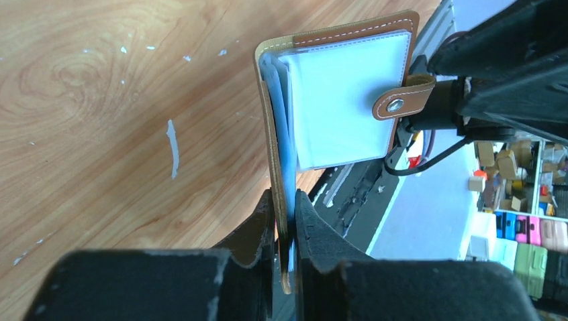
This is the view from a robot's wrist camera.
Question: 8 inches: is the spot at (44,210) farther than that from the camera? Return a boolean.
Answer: False

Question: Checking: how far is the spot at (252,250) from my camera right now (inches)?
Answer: About 3.0 inches

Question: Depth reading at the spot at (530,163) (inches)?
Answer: About 157.5 inches

